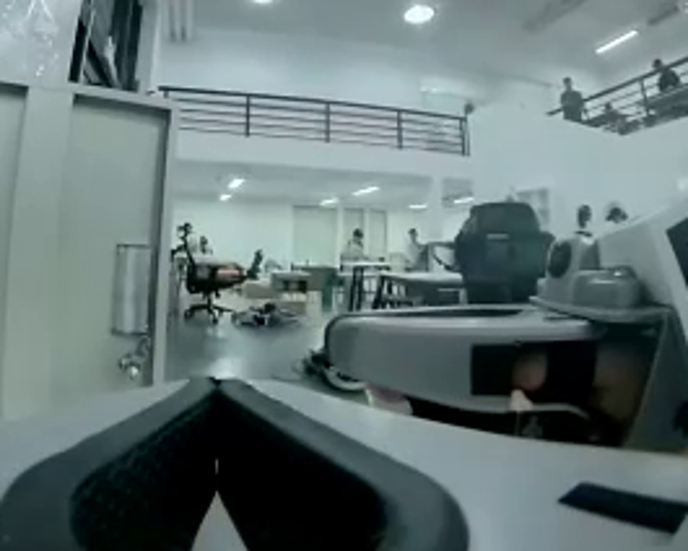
**Question:** The spot at (466,287) or the door seen at (40,284): which one is nearer the camera?
**Answer:** The door seen at (40,284)

**Question:** From where this photo was taken, how far away is the spot at (445,58)? A rough figure will do.
**Answer:** 620 centimetres

**Question:** Not the pixel distance, the real one: how far is the door seen at (40,284) from the spot at (125,219)? A rough figure will do.
**Answer:** 10 centimetres

**Question:** Am I right that the spot at (123,188) is closer to the camera than the spot at (471,365), or not? (Y/N)
**Answer:** N

**Question:** How far is the spot at (68,456) from me, looking through this camera? A rough figure will do.
**Answer:** 6 centimetres

**Question:** Find the depth of the spot at (125,219). A rough figure will do.
**Answer:** 34 centimetres

